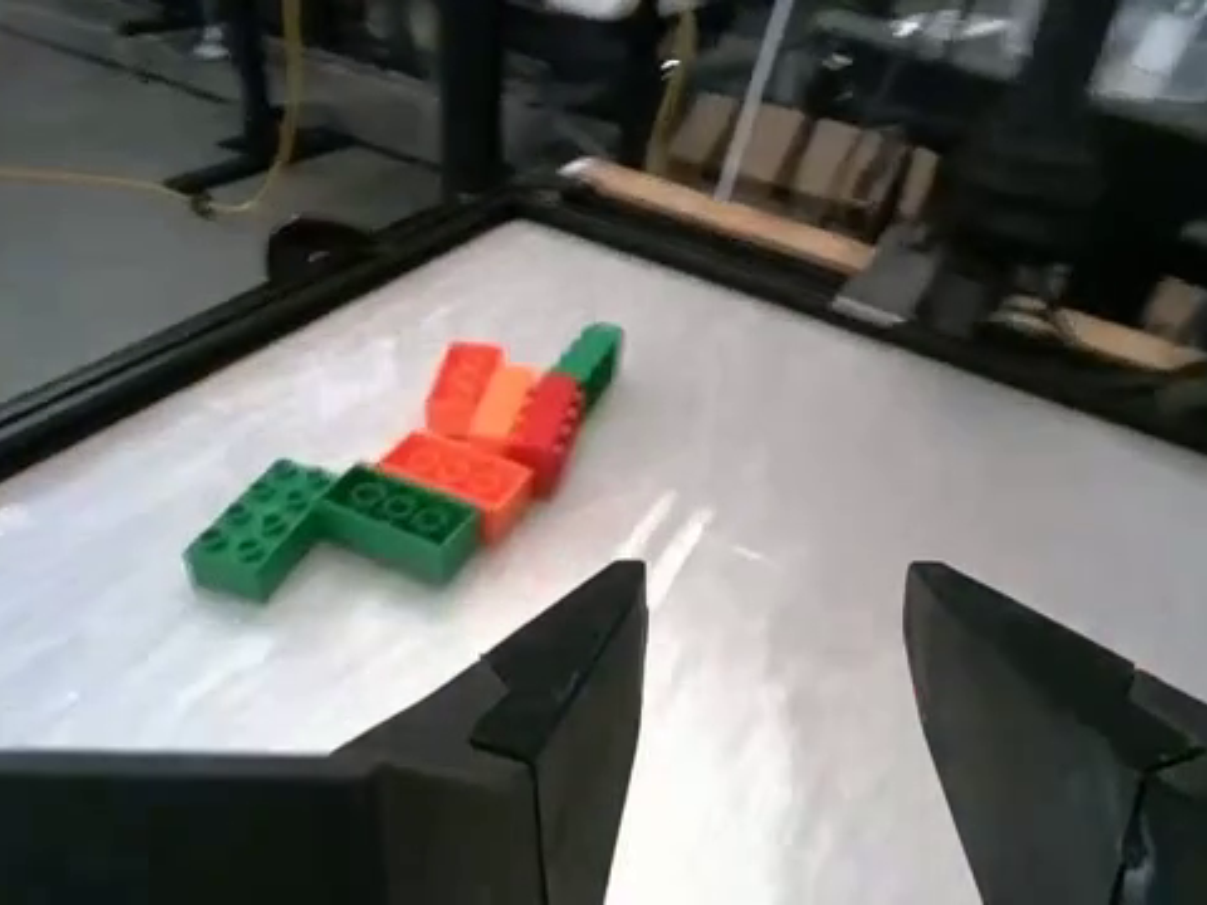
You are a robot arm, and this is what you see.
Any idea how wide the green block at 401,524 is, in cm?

about 3.6 cm

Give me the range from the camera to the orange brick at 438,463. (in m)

about 0.381 m

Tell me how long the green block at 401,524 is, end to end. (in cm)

about 6.9 cm

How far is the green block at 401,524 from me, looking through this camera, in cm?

about 35.0 cm

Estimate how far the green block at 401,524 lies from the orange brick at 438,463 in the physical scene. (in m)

about 0.041 m

